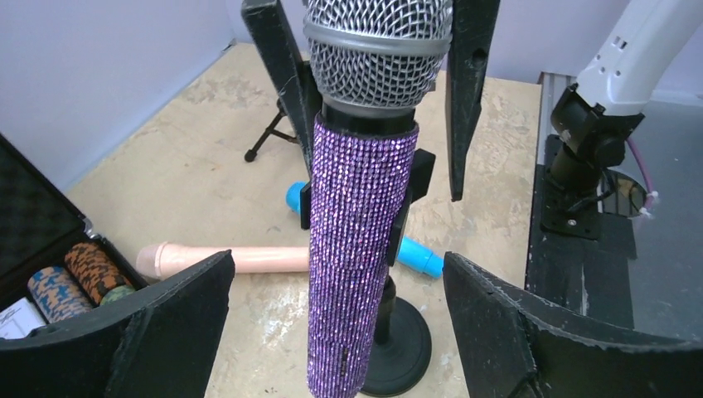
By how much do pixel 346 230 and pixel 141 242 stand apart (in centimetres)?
46.6

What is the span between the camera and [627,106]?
0.384m

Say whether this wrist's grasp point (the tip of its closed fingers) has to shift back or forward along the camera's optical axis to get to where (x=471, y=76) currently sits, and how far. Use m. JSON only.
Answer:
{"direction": "forward", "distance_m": 0.044}

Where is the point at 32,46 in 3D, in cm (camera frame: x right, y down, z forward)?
(-48.0, -23.0, 52.3)

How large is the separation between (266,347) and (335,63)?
0.362 m

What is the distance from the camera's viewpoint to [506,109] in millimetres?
653

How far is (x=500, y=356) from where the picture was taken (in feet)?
0.301

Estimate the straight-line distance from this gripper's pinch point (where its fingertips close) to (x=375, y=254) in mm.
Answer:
19

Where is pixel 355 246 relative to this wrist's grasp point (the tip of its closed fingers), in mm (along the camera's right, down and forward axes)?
(7, -5, 6)

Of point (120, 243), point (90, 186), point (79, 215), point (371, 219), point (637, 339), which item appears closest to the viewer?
point (637, 339)

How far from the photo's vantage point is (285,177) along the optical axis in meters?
0.570

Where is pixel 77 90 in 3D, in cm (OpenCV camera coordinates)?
(-46.9, -18.7, 59.0)

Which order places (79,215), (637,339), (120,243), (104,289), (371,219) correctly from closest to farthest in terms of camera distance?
(637,339)
(371,219)
(104,289)
(79,215)
(120,243)

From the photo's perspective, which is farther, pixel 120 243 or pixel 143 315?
pixel 120 243

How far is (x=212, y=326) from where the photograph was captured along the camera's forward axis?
12.5cm

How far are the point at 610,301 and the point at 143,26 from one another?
34.35 inches

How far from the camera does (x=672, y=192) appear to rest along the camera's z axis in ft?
1.639

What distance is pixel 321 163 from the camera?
14.3 cm

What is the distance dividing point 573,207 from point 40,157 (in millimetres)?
800

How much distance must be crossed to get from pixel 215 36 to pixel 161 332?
35.88 inches

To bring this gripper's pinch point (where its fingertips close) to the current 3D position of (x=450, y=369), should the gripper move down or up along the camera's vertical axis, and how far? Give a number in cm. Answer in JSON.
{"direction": "down", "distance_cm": 15.3}

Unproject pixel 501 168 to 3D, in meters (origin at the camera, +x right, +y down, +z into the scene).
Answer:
(0.227, -0.052, 0.556)

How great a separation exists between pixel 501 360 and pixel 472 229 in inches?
16.28

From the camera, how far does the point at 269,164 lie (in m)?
0.591

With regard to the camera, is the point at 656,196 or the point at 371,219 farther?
the point at 656,196

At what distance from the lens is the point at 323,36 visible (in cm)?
11.6

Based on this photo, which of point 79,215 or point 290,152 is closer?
point 79,215
